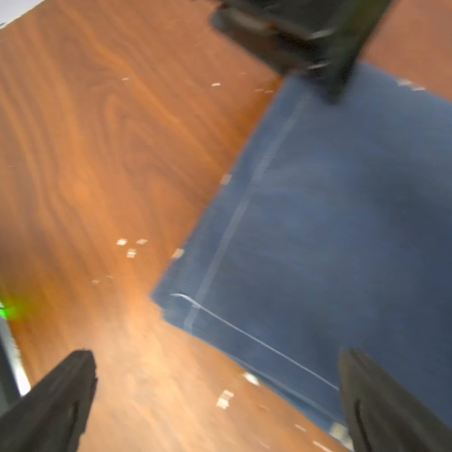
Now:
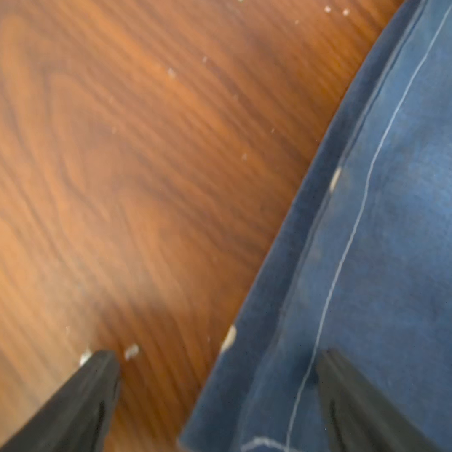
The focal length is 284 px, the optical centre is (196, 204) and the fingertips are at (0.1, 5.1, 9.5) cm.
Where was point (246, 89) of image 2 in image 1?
[212, 128]
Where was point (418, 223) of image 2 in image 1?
[273, 203]
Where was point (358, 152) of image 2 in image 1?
[241, 169]
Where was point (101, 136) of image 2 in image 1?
[142, 146]
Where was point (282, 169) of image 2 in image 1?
[223, 164]
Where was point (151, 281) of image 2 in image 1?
[154, 210]
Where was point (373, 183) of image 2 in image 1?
[252, 183]
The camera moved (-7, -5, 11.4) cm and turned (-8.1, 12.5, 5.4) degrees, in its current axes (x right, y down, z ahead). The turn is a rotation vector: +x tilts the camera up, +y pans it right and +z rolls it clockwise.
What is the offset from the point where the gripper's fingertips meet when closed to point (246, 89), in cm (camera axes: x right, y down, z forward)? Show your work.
In image 1: (212, 128)
Lens distortion: small
Without the rotation = (212, 128) rotated by (8.1, -12.5, -5.4) degrees = (139, 83)
Shift in x = 139 - 246 = -107 px
Pixels from centre = 139 - 196 = -57 px
Depth = (focal length * move right - pixels from centre * move ahead) / shift = (284 * (-7) - (-57) * 11.4) / (-107) = (-1988 - (-649.8)) / (-107) = -1338.2 / (-107) = 12.5 cm
Right of the camera ~ 2.2 cm
Down from the camera ~ -4.7 cm
From the fingertips = (right, down, depth) - fingertips = (2.2, -4.7, 12.5) - (0.1, 5.1, 9.5) = (2.1, -9.8, 3.0) cm
Is that point where the fingertips would close? no
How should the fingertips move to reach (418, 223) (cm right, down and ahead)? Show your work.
In image 1: (273, 203)
Lens distortion: small
Without the rotation = (273, 203) rotated by (8.1, -12.5, -5.4) degrees = (207, 159)
Shift in x = 207 - 418 = -211 px
Pixels from centre = 207 - 196 = 11 px
Depth = (focal length * move right - pixels from centre * move ahead) / shift = (284 * (-7) - 11 * 11.4) / (-211) = (-1988 - 125.4) / (-211) = -2113.4 / (-211) = 10.0 cm
Right of the camera = (x - centre x) * depth / focal length = (418 - 196) * 10.0 / 284 = 7.8 cm
Down from the camera = (y - centre y) * depth / focal length = (223 - 204) * 10.0 / 284 = 0.7 cm
From the fingertips = (right, down, depth) - fingertips = (7.8, 0.7, 10.0) - (0.1, 5.1, 9.5) = (7.7, -4.4, 0.5) cm
Is that point where the fingertips would close? no
